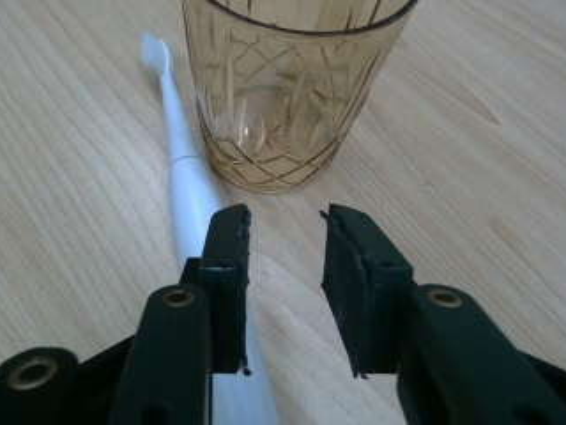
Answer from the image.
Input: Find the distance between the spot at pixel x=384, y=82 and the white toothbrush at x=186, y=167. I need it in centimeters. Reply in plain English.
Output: The distance from the spot at pixel x=384, y=82 to the white toothbrush at x=186, y=167 is 13.0 centimeters.
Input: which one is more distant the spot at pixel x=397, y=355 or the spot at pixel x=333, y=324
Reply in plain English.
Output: Of the spot at pixel x=397, y=355 and the spot at pixel x=333, y=324, the more remote from the camera is the spot at pixel x=333, y=324.
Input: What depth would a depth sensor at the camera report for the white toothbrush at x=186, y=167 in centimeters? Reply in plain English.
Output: As far as I can tell, the white toothbrush at x=186, y=167 is 17.4 centimeters from the camera.
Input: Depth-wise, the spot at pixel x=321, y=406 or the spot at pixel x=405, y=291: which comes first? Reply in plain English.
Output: Of the two, the spot at pixel x=321, y=406 and the spot at pixel x=405, y=291, the one nearest the camera is the spot at pixel x=405, y=291.
